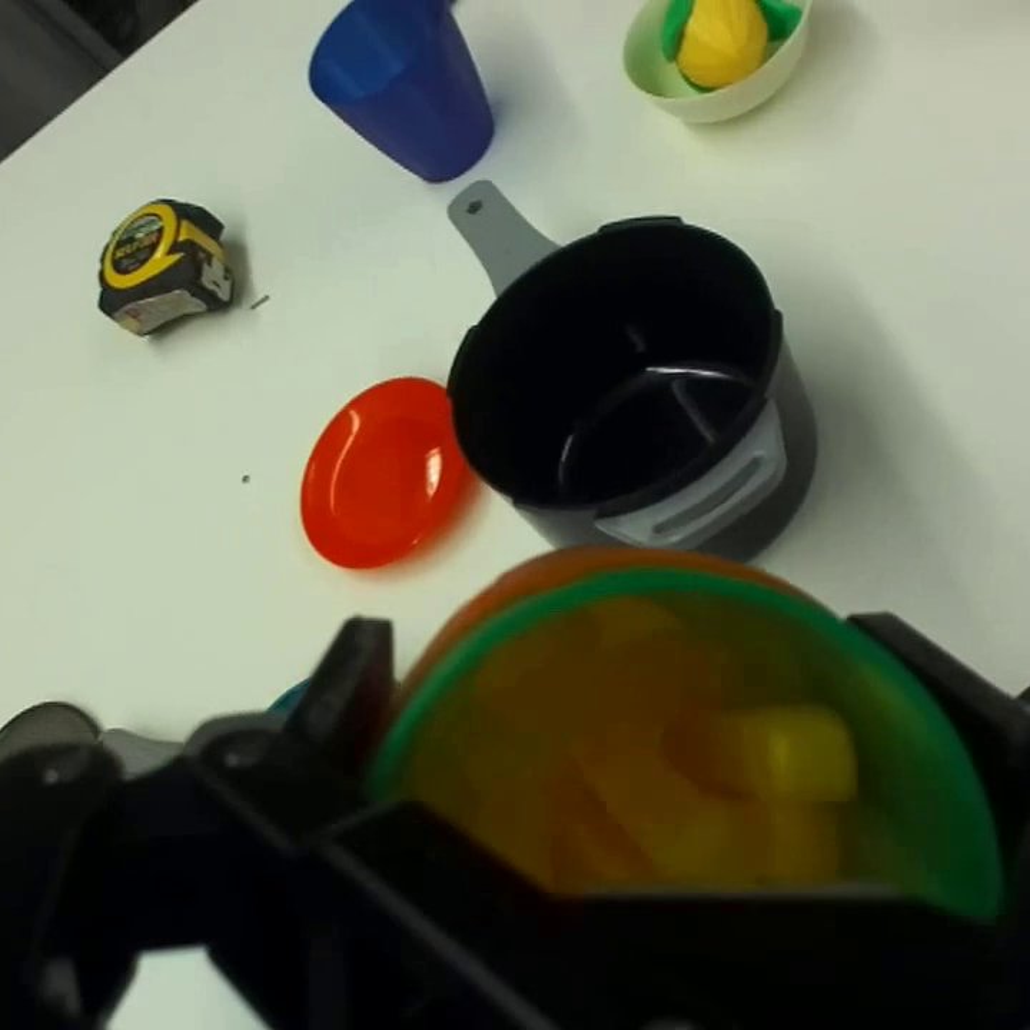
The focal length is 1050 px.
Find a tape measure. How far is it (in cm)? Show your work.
Pixel: (168, 281)
Edge pixels: (102, 285), (219, 243)
Apparent size = √((219 - 102)² + (285 - 243)²) = 124 px
Physical size ≈ 7.5 cm
Depth = focal length · physical size / apparent size = 1050 · 7.5 / 124 = 63.5 cm
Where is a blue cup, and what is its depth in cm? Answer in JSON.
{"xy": [396, 83], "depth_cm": 50.1}
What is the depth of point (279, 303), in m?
0.608
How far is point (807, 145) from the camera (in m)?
0.445
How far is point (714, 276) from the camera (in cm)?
37.0
